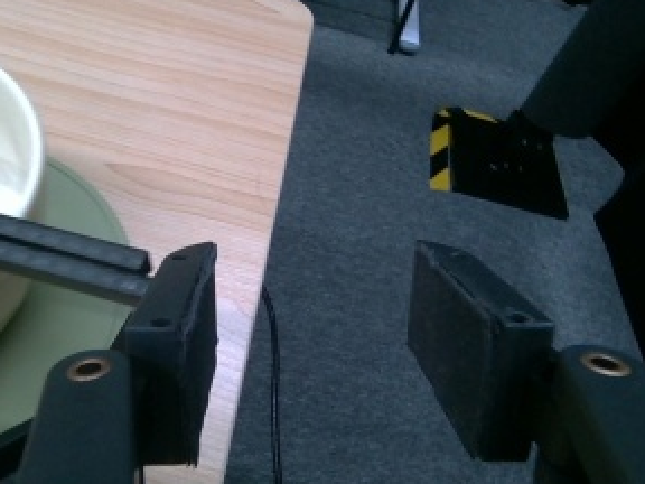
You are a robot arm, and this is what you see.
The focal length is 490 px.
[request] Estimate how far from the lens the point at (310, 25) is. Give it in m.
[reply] About 0.327 m from the camera.
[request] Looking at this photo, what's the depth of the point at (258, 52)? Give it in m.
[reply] 0.294 m from the camera.
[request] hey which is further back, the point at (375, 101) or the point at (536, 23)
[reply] The point at (536, 23), it's more distant.
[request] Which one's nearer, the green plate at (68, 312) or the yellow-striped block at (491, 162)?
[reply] Looks like the green plate.
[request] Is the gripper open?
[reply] Yes, its fingers are apart.
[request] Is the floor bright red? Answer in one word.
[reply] No
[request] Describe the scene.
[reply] Two dark gripper fingers are held open over the edge of a light wooden table and a grey carpeted floor. On the left of the table, a white bowl-like container sits on a green plate. On the floor there is a black cable, and farther back a black base with yellow and black stripes.
